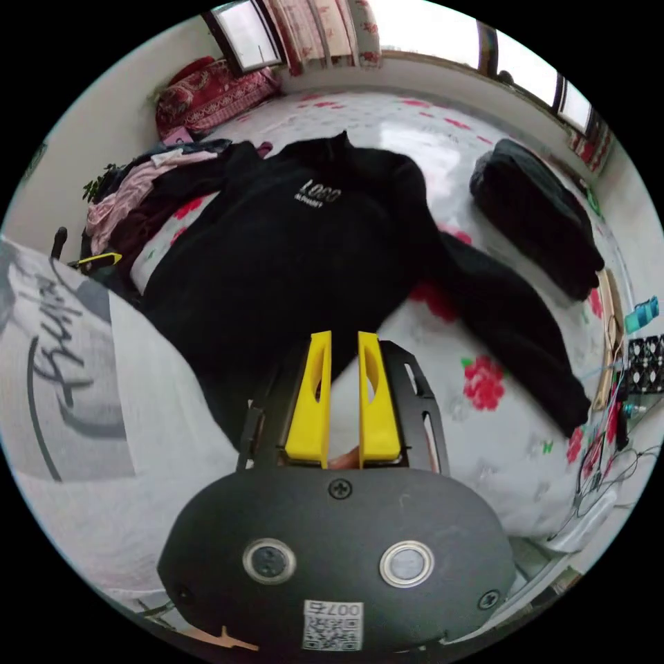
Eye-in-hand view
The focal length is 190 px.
Pixel (302, 252) has a depth from the camera of 34.6 cm.
Pixel (207, 252) has a depth from the camera of 36.7 cm.
Pixel (347, 247) has a depth from the camera of 34.1 cm.
Pixel (261, 346) has a depth from the camera of 31.8 cm.
Pixel (199, 203) has a depth from the camera of 48.7 cm.
Pixel (173, 229) has a depth from the camera of 47.3 cm.
A string stretched from pixel (207, 252) to pixel (180, 400) would measure 32.8 cm.
Pixel (180, 400) is at a depth of 31.7 cm.
